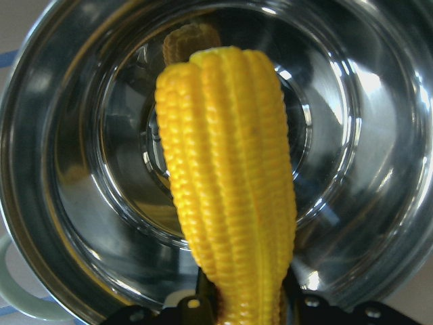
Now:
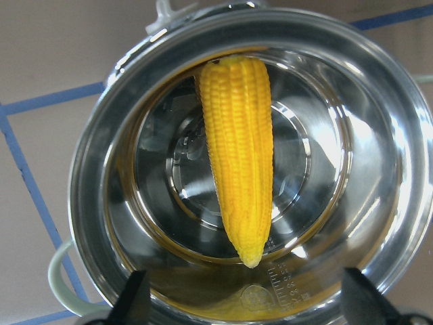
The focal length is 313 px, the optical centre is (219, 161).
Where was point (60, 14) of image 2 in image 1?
out of view
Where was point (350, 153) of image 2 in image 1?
[358, 120]
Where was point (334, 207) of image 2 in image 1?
[338, 186]
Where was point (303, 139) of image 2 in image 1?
[303, 106]
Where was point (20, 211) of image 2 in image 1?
out of view
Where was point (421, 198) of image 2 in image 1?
out of view
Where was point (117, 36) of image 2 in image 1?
out of view
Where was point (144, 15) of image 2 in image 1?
out of view
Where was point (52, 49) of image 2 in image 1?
out of view
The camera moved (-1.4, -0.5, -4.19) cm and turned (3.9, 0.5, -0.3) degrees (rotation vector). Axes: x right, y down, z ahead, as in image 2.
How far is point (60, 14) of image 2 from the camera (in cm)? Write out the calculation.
Match in image 1: out of view, so can't triangulate
Depth ≈ 26.8 cm
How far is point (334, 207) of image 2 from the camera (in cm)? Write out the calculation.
Match in image 1: (338, 186)
Lens distortion: small
Corrected for the turn = (338, 186) rotated by (-3.9, -0.5, 0.3) degrees = (336, 208)
Shift in x = 336 - 334 = 2 px, too small to triangulate
Depth ≈ 27.9 cm
